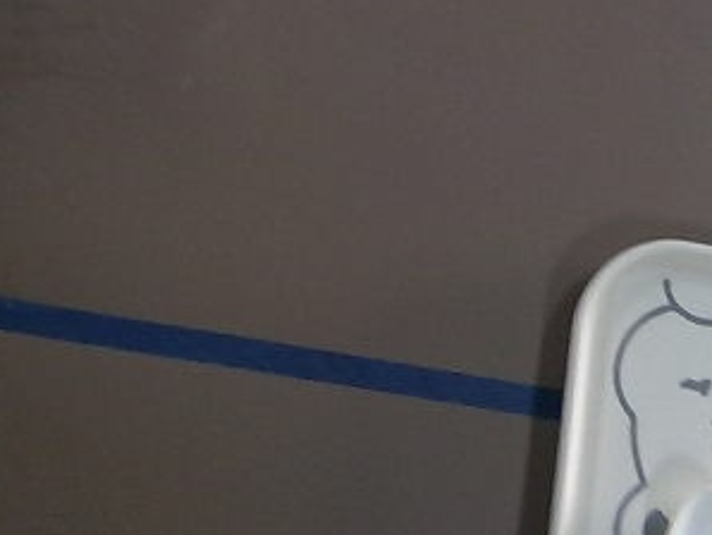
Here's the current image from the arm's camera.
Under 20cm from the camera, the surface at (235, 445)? No
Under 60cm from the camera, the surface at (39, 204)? Yes
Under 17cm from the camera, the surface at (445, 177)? No
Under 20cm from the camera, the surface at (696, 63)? No
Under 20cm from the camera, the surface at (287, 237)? No
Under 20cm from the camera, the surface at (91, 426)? No
